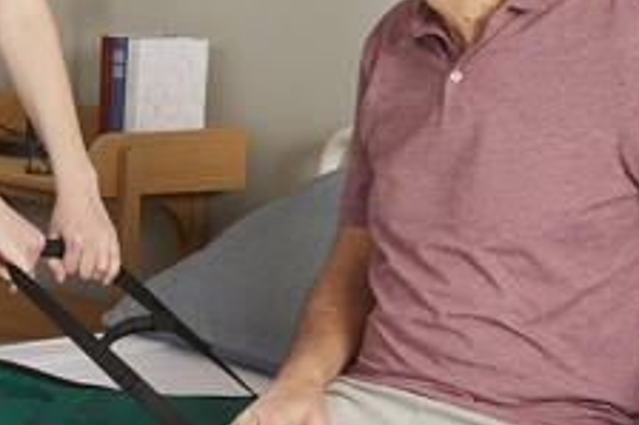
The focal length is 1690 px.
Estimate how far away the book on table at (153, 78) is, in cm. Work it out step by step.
Opposite edges: (99, 86), (205, 86)
Physical span ~ 19.1 cm
Span in the image = 205 - 99 = 106 px
Depth = focal length * physical span / span in the image = 1690 * 19.1 / 106 = 304.5 cm
